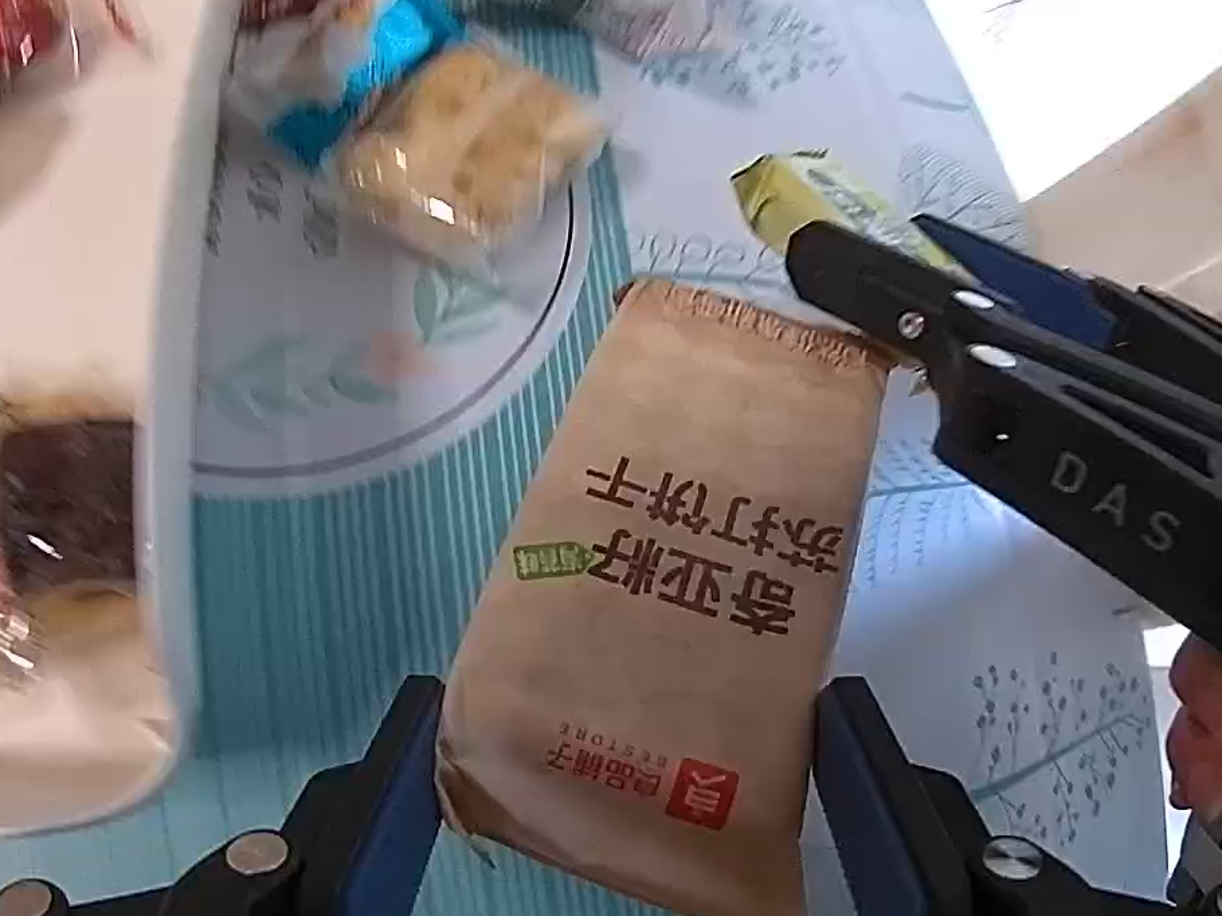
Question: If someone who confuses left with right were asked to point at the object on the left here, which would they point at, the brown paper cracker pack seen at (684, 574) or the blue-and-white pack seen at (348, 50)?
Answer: The brown paper cracker pack.

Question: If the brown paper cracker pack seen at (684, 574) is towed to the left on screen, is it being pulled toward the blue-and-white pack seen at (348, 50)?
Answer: Yes.

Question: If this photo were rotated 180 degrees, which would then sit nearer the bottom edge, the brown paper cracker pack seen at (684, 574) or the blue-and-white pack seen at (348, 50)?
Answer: The blue-and-white pack.

